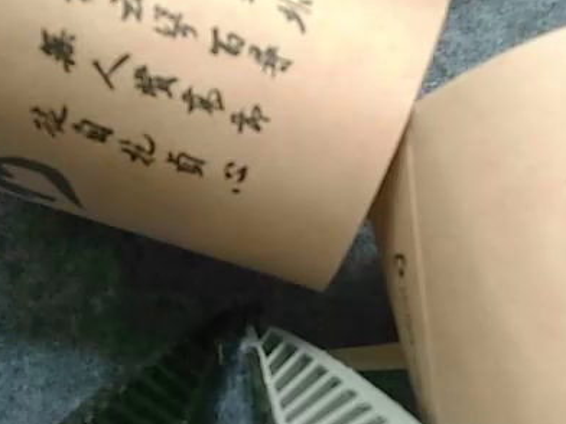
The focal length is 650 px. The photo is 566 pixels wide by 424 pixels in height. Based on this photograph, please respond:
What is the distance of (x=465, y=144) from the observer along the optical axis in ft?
0.267

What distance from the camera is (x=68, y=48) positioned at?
0.077 meters

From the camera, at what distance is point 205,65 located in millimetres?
78

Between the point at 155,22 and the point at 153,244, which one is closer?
the point at 155,22

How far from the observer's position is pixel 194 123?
0.080 m

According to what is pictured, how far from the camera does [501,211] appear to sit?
78 millimetres

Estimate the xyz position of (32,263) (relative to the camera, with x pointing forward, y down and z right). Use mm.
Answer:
(143, 11, -56)

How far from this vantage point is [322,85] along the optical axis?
80 millimetres

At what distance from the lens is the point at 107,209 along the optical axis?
0.298 ft

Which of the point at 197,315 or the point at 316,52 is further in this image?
the point at 197,315

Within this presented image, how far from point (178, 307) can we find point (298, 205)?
6.3 cm

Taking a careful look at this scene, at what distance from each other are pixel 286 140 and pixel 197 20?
1.8 centimetres

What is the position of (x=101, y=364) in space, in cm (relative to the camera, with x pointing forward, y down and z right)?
(13.9, 3.3, -3.9)

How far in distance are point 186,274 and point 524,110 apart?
0.082 meters

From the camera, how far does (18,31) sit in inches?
2.99

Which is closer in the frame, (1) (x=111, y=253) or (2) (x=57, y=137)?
(2) (x=57, y=137)

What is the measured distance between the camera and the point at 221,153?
0.081 meters

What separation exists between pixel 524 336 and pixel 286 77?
4.1cm

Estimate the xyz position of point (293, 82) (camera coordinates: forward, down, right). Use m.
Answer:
(0.080, -0.016, 0.001)

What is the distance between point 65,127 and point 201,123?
0.017 metres
